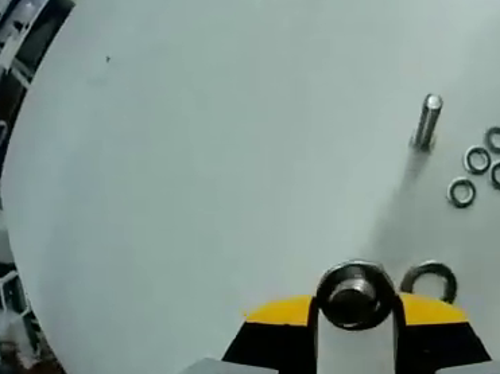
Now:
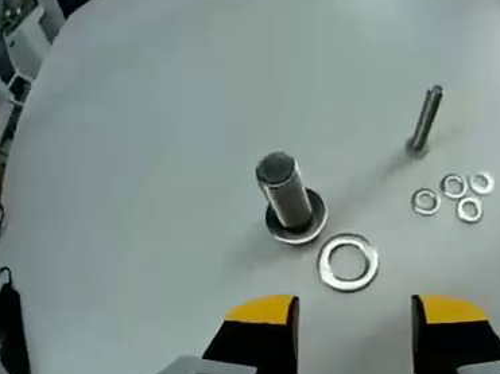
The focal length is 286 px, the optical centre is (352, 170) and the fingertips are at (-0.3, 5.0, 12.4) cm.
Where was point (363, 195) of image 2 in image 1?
[401, 222]
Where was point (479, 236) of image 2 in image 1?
out of view
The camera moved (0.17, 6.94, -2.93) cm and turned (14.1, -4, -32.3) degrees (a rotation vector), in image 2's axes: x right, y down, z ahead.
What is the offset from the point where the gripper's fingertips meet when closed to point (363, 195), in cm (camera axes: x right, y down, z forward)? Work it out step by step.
In image 1: (401, 222)
Lens distortion: small
With the camera's turn undone = (401, 222) rotated by (-14.1, 4, 32.3) degrees = (366, 324)
Shift in y = 324 - 195 = 129 px
Pixels from centre = 324 - 170 = 154 px
Depth = (focal length * move down - pixels from centre * move ahead) / shift = (286 * 6.94 - 154 * (-2.93)) / 129 = (1984.84 - (-451.22)) / 129 = 2436.06 / 129 = 18.9 cm
Right of the camera = (x - centre x) * depth / focal length = (363 - 352) * 18.9 / 286 = 0.7 cm
Down from the camera = (y - centre y) * depth / focal length = (195 - 170) * 18.9 / 286 = 1.7 cm
From the fingertips = (right, down, depth) - fingertips = (0.7, 1.7, 18.9) - (-0.3, 5.0, 12.4) = (1.0, -3.3, 6.5) cm
Between the fingers? no
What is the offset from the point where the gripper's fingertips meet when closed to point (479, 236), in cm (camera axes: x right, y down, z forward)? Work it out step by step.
In image 1: out of view, so can't triangulate
Estimated depth: about 17.4 cm
Right of the camera: about 8.5 cm
Down from the camera: about 4.4 cm
From the fingertips = (right, down, depth) - fingertips = (8.5, 4.4, 17.4) - (-0.3, 5.0, 12.4) = (8.8, -0.6, 5.0) cm
Between the fingers? no
